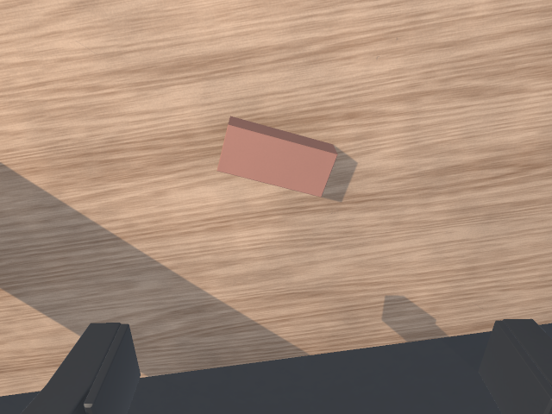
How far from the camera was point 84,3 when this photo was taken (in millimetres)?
177

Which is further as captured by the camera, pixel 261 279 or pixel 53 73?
pixel 261 279

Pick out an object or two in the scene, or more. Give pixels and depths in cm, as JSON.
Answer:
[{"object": "block", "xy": [276, 157], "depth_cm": 19.7}]

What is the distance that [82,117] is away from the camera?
201 mm

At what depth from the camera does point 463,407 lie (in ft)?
5.670

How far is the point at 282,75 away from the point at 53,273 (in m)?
0.186

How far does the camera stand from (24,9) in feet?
0.580

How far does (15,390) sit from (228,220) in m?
0.223

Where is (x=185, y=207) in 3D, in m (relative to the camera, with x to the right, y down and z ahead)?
(-0.052, 0.000, 0.227)

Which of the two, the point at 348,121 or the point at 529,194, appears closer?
the point at 348,121

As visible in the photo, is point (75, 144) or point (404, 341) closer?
point (75, 144)

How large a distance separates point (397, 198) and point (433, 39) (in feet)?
0.281

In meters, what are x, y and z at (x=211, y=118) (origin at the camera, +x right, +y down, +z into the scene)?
(-0.033, -0.046, 0.203)

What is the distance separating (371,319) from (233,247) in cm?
11.1

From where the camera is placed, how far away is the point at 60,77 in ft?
0.627

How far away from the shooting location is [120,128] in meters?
0.204

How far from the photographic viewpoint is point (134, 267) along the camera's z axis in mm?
246

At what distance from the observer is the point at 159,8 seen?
17.8 cm
